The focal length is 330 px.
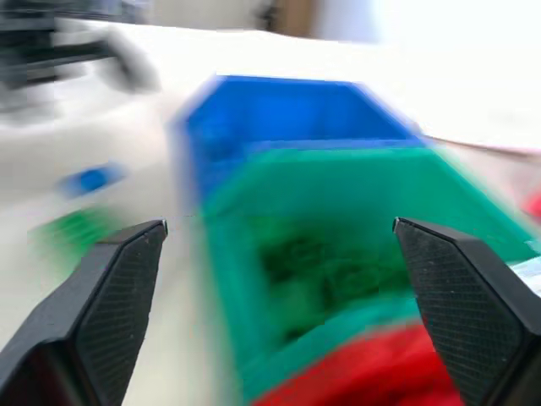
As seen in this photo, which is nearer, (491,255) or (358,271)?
(491,255)

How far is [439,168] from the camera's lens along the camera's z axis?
24.2cm

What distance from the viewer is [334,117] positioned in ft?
1.13

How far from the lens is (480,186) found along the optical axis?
8.90 inches

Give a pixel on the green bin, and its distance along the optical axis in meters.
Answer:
[338,254], 0.231 meters

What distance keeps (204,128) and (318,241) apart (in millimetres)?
139

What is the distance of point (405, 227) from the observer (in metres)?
0.10

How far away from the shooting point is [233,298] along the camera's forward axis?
16.9 cm

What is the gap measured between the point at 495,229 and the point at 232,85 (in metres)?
0.23

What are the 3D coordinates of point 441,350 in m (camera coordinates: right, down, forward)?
(0.041, 0.035, 0.078)

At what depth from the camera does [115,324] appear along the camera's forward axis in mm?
66

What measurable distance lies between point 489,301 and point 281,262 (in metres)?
0.16

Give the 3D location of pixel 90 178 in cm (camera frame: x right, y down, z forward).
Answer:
(-14.2, -1.9, 26.8)

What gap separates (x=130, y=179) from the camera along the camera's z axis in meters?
0.29

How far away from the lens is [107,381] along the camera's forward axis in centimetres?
6.4

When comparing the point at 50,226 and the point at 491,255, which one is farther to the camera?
the point at 50,226

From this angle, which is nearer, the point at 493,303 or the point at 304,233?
the point at 493,303
